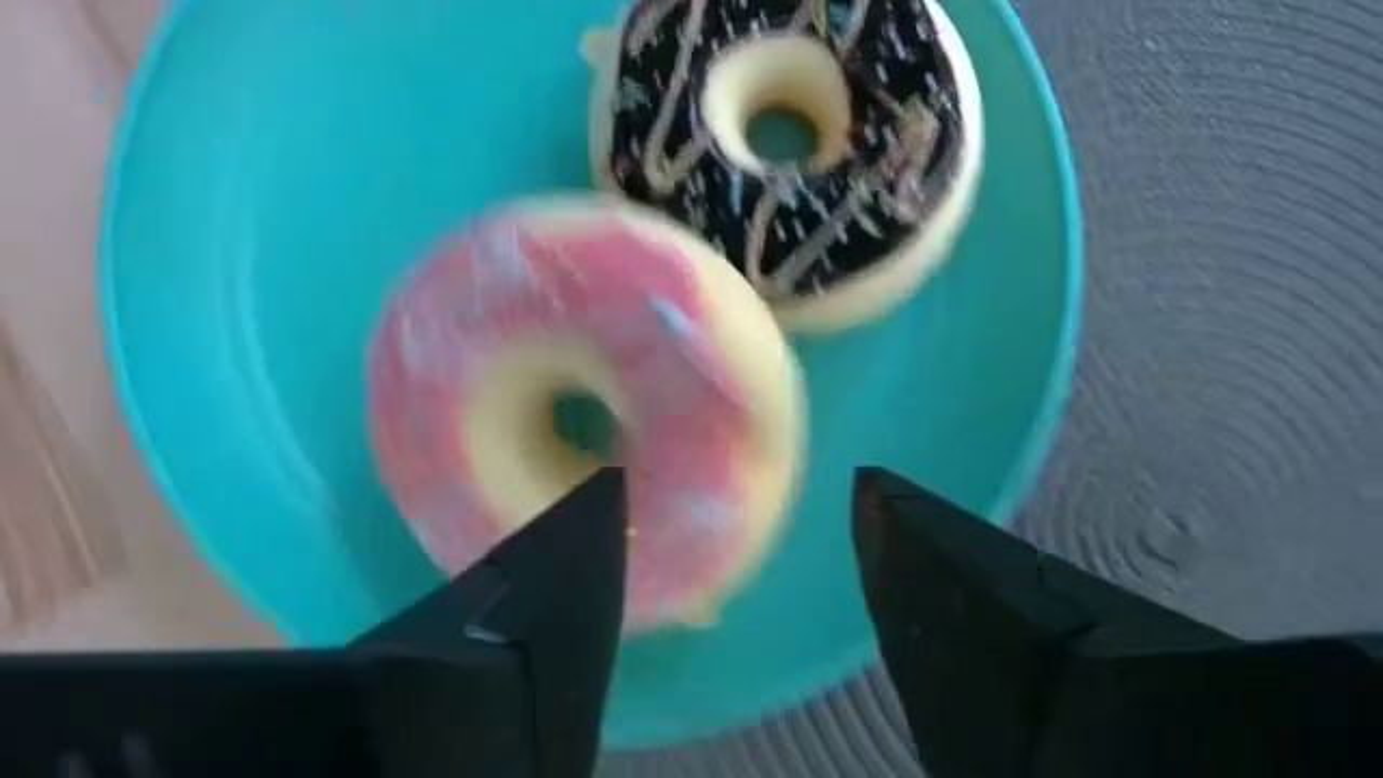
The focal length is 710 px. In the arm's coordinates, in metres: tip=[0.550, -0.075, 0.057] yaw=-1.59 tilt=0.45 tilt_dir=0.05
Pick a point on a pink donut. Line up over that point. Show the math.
Pink donut: pixel (573, 301)
Spot straight below the gripper: (753, 501)
Offset right in the image ≈ -0.032 m
Offset up in the image ≈ 0.034 m
Image right, in the arm's axes = (cos(yaw), sin(yaw)) = (cos(-1.59), sin(-1.59)) = (-0.019, -1.000)
Image up, in the arm's axes = (-sin(yaw), cos(yaw)) = (1.000, -0.019)
Move = offset right * image right + offset up * image up = -0.032 * (-0.019, -1.000) + 0.034 * (1.000, -0.019) = (0.035, 0.031) m
Goal = tip + move = (0.550, -0.075) + (0.035, 0.031) = (0.585, -0.044) m
Length of the move = sqrt(0.035^2 + 0.031^2) = 0.047 m
Lined up before moving (within 0.02 m)? 0.047 >= 0.02, so no
